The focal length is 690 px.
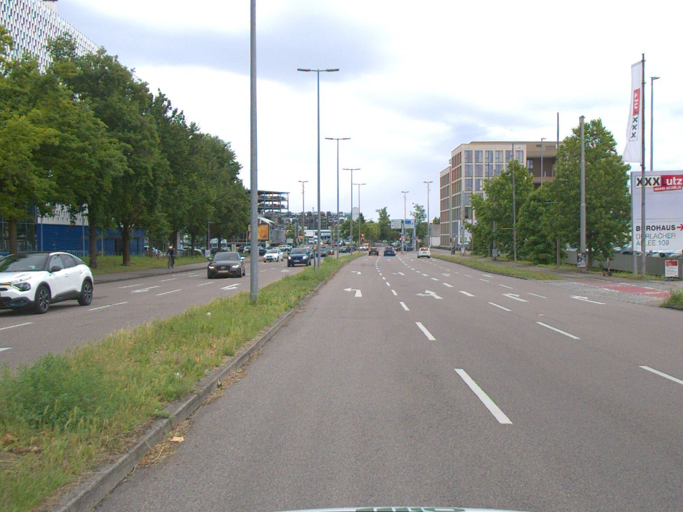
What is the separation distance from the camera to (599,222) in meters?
45.3

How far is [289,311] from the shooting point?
52.5 ft

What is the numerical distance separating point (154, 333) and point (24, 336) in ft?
11.7

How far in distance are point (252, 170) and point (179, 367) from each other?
9494mm

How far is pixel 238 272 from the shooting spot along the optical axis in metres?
38.4

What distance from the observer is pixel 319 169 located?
143ft

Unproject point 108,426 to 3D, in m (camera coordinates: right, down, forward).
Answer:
(-1.64, 1.14, 4.94)

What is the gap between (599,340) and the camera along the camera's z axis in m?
12.5

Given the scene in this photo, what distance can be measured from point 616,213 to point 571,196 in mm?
3189

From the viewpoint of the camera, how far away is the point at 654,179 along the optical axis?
37514mm

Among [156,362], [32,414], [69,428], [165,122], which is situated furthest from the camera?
[165,122]

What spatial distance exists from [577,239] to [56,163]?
110 feet

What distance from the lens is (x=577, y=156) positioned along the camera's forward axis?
157 ft

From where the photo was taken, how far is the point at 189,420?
6.28 m

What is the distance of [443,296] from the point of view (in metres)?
24.0

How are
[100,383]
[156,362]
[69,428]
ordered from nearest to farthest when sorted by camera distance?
[69,428] → [100,383] → [156,362]

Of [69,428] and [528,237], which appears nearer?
[69,428]

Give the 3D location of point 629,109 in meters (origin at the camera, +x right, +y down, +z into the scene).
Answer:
(15.69, -7.58, 36.77)

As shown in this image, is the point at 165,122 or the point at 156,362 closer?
the point at 156,362

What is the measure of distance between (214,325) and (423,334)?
3886 millimetres

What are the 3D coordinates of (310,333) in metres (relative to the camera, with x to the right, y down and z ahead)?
(-0.58, 1.37, 12.93)

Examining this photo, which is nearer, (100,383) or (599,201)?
(100,383)

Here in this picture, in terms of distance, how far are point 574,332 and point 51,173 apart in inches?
1428
